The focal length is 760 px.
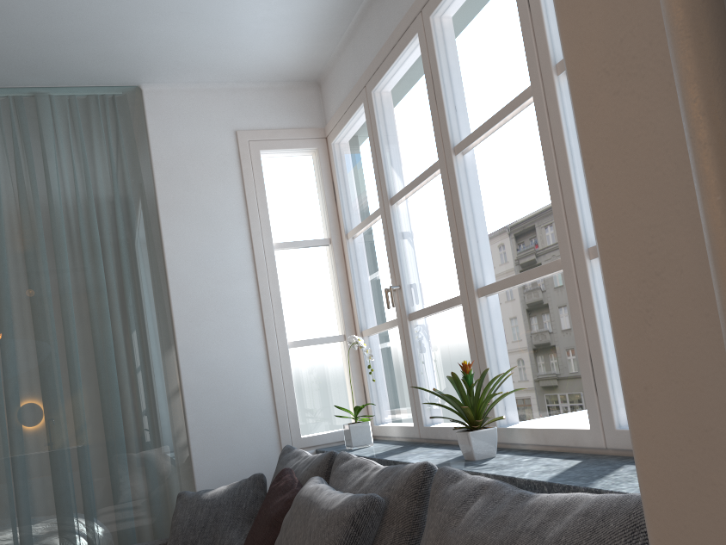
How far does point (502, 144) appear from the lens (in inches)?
1027

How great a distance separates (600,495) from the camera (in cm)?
123

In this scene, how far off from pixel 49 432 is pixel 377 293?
3160 cm

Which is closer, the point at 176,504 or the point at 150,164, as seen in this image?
the point at 176,504

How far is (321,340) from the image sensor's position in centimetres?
405

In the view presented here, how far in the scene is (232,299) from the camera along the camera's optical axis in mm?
3933

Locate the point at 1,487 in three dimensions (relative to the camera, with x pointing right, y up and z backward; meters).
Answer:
(-1.65, -0.98, -3.45)

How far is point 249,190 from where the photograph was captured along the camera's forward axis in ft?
13.3

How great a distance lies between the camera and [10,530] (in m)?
3.42

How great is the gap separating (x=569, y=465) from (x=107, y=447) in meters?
2.42

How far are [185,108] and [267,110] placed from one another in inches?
17.0

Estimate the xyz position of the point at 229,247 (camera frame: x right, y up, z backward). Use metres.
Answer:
(-0.69, 0.13, -3.98)

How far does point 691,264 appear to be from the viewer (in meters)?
0.44

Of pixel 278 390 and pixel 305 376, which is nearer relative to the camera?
pixel 278 390

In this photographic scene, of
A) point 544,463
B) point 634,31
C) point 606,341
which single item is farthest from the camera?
point 606,341

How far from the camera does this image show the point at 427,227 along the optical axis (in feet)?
88.9

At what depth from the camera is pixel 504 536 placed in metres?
1.36

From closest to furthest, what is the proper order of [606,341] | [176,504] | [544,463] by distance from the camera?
[544,463] < [176,504] < [606,341]

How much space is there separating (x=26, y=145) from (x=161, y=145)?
633 mm

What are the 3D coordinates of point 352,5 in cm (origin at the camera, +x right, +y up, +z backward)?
(-5, 119, -351)

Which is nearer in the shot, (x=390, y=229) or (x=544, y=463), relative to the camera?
(x=544, y=463)

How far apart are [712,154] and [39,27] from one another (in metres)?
3.44

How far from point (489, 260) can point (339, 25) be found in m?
31.1
